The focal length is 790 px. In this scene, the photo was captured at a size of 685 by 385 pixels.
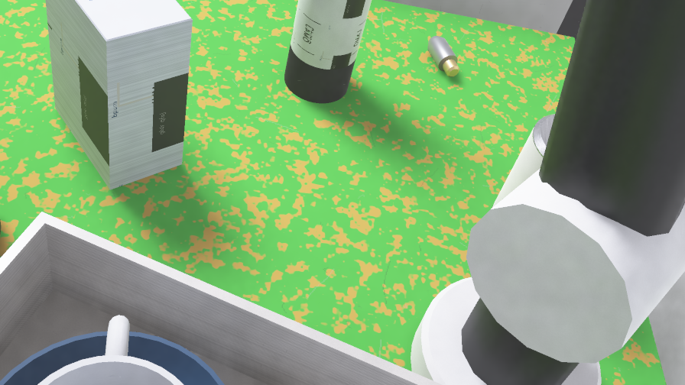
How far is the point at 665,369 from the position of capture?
3.740ft

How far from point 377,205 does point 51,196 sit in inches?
9.91

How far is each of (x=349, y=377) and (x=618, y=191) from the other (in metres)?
0.20

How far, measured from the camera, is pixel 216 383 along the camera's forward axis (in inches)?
18.44

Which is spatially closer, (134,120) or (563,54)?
(134,120)

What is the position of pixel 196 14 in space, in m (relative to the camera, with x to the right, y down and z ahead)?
(-0.141, -0.172, 0.766)

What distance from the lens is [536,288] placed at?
0.42 m

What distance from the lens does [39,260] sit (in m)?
0.49

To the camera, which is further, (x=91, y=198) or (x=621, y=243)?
(x=91, y=198)

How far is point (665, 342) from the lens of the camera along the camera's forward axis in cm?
115.1

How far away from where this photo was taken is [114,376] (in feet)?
1.18

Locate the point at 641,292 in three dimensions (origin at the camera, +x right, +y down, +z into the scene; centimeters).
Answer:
(14.7, 4.9, 39.0)

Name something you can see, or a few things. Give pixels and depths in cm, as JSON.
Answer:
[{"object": "box", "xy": [122, 82], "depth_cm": 53.1}, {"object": "plug", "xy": [443, 56], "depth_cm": 77.0}]

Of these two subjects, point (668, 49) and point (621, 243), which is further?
point (621, 243)

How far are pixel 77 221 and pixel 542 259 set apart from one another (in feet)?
1.12

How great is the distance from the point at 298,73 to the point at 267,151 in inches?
3.27

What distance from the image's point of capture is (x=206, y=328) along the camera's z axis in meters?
0.50

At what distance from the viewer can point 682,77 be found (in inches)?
13.22
